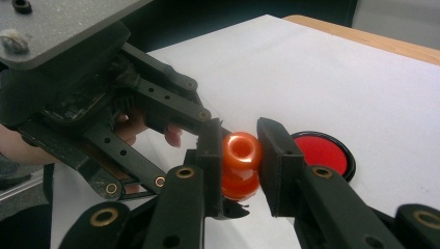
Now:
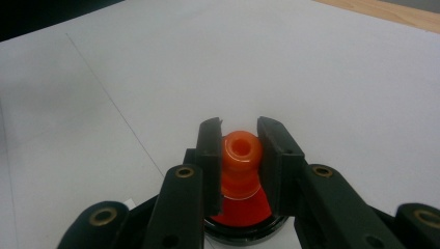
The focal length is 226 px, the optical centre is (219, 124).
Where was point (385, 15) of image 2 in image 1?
[423, 57]
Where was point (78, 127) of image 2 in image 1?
hidden
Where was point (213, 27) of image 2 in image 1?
[278, 59]
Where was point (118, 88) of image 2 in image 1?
[213, 98]
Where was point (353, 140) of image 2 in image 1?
[394, 143]
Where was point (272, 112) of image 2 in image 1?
[331, 121]
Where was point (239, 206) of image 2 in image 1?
hidden
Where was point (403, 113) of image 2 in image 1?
[434, 129]
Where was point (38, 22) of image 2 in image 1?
[141, 48]
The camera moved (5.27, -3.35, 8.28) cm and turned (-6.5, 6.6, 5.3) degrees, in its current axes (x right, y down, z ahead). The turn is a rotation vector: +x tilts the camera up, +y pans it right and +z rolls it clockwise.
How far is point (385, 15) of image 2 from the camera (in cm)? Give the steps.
Match in image 1: (423, 57)
Lens distortion: small
Without the rotation = (423, 57) rotated by (6.5, -6.6, -5.3) degrees = (380, 19)
Disparity in x = 380 - 385 = -5 px, too small to triangulate
Depth ~ 30.3 cm
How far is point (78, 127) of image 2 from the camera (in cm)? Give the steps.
Match in image 1: hidden, so can't triangulate
Depth ~ 19.8 cm
